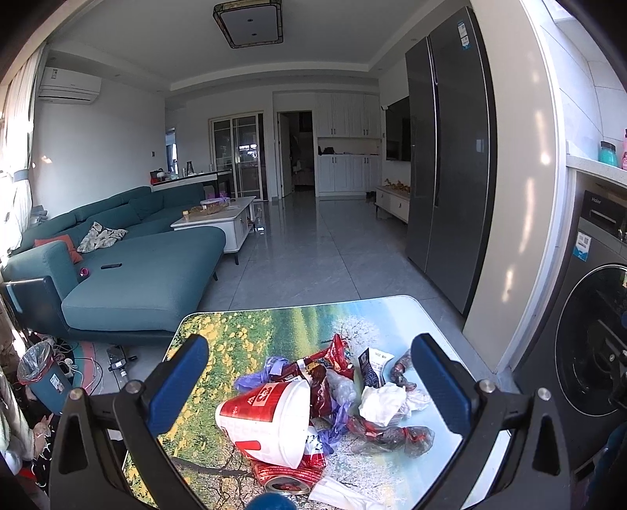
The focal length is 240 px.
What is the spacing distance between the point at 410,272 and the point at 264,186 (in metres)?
3.984

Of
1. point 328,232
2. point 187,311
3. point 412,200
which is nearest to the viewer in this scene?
point 187,311

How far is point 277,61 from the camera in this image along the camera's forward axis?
8.913ft

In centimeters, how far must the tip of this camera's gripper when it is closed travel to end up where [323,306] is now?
44.4

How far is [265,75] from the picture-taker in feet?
9.950

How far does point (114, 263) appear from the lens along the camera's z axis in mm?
1041

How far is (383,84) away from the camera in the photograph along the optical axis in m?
3.083

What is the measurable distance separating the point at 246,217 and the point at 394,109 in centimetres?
256.9

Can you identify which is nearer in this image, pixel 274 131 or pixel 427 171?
pixel 427 171

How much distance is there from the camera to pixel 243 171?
4.665 metres

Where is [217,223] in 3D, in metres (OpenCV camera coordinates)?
(-0.720, -0.324, 1.763)

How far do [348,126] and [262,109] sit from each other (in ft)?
6.019

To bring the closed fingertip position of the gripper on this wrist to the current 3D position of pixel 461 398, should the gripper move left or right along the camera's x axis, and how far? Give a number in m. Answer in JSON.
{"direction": "right", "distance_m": 0.052}

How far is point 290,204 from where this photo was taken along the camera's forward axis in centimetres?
443.3

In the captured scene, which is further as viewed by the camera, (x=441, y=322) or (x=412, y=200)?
(x=412, y=200)

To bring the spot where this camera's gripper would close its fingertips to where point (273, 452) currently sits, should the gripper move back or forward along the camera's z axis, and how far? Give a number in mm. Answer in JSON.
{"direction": "forward", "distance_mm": 64}

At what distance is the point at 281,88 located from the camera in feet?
12.913

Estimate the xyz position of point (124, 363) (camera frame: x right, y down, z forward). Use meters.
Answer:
(-0.839, 0.446, 0.780)

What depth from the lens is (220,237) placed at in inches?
62.34

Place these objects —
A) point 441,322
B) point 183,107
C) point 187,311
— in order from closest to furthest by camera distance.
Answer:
1. point 187,311
2. point 441,322
3. point 183,107

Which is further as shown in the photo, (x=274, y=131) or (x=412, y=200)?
(x=274, y=131)

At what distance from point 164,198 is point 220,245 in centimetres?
205.1

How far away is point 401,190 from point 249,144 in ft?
10.759

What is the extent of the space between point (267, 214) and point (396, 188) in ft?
6.547

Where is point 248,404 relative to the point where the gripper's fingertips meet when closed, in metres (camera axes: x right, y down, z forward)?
(-0.075, 0.135, 0.122)

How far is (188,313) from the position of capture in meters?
0.864

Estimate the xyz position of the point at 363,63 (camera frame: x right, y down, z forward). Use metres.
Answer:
(0.852, -3.240, 2.799)
